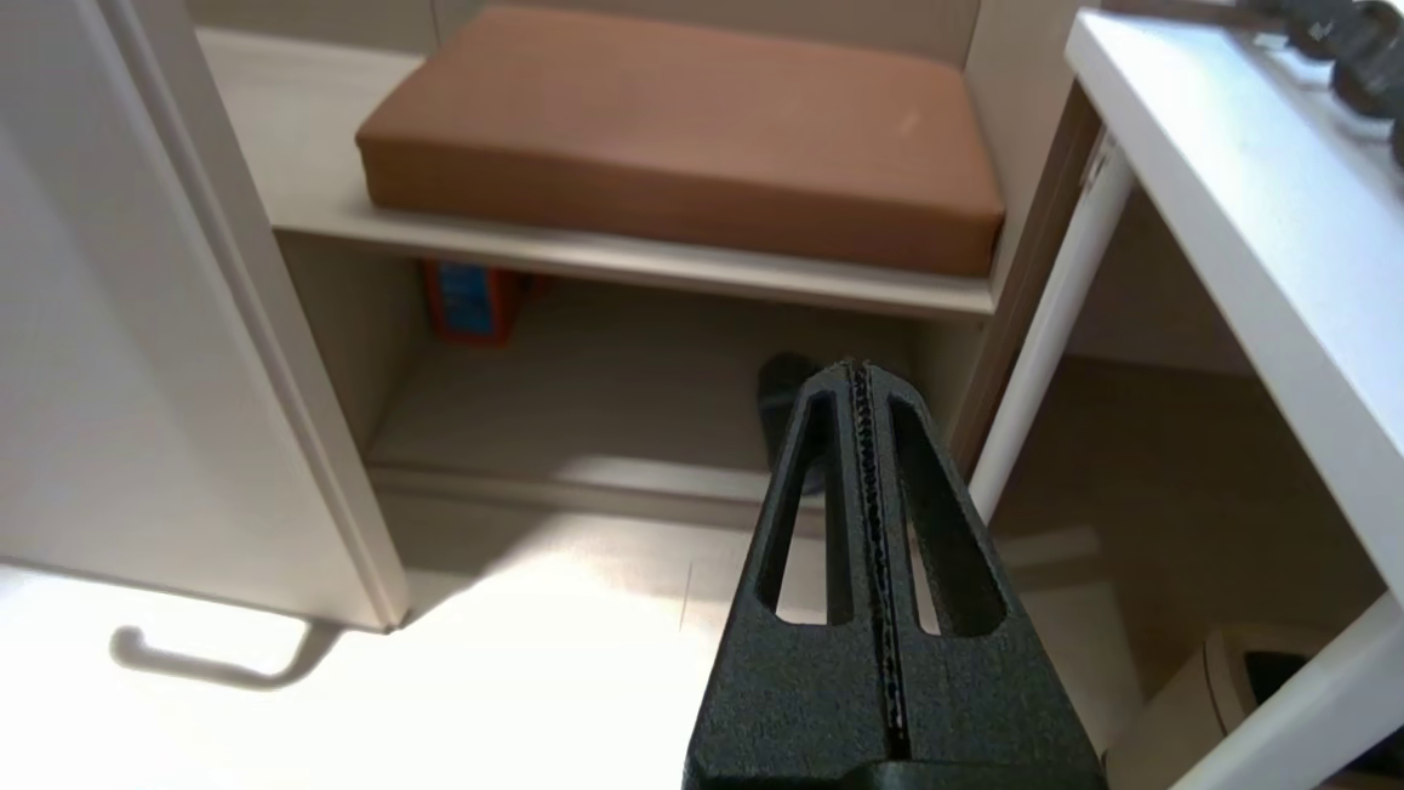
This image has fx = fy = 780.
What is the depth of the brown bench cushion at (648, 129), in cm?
83.1
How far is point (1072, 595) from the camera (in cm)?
104.9
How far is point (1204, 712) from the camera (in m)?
0.692
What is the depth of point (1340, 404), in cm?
29.2
